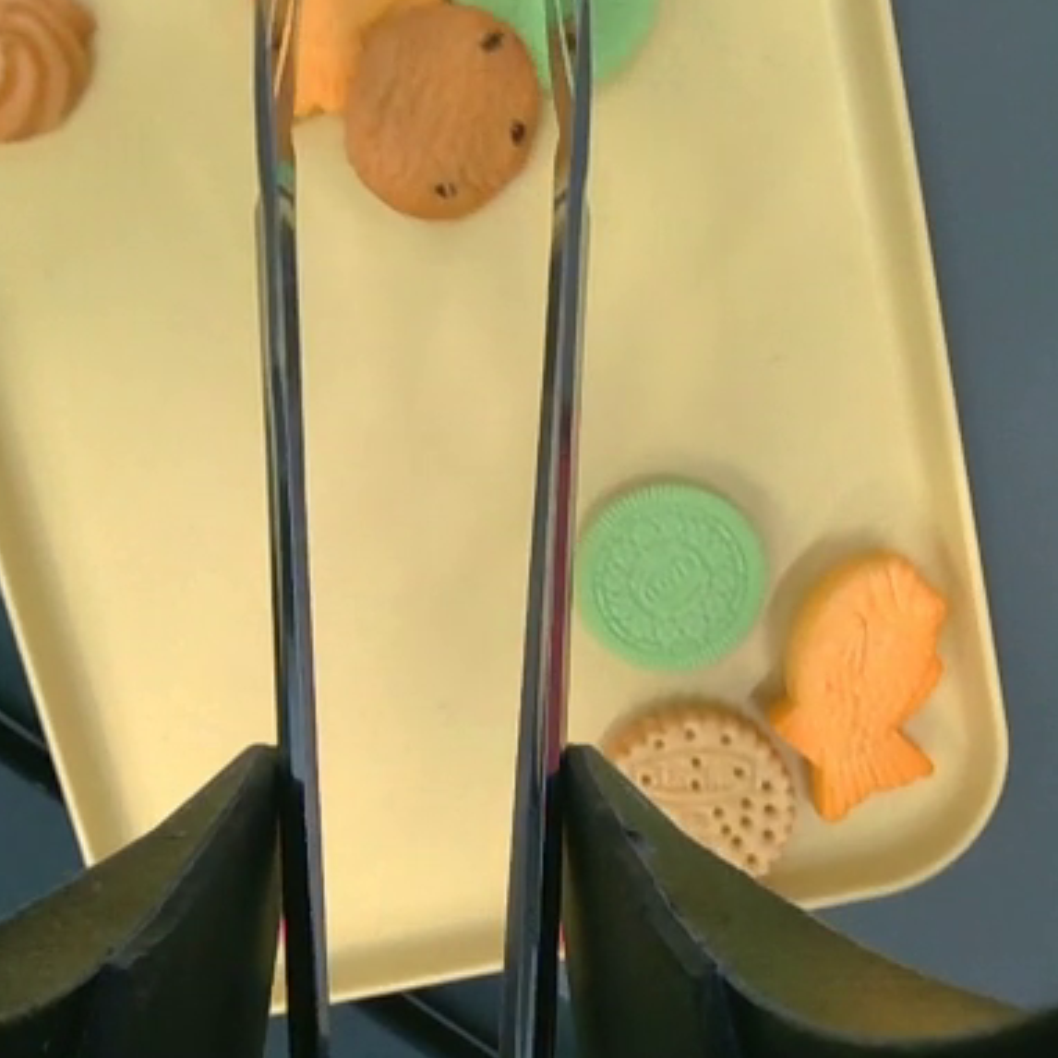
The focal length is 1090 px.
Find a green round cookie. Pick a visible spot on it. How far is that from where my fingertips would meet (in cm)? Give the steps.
Where the fingertips would meet: pixel (421, 766), depth ≈ 14.9 cm
Green round cookie: pixel (674, 566), depth ≈ 25.0 cm
Ahead = object depth − fingertip depth = 25.0 − 14.9 = 10.1 cm
Right of the fingertips ≈ 5.6 cm
Down from the fingertips ≈ -3.2 cm
Total distance = √(ahead² + right² + down²) = √(10.1² + 5.6² + (-3.2)²) = 12.0 cm
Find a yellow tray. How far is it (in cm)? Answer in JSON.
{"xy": [765, 358], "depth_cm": 24.7}
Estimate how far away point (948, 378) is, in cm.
23.6
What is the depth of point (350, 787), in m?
0.272
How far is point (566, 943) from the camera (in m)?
0.130
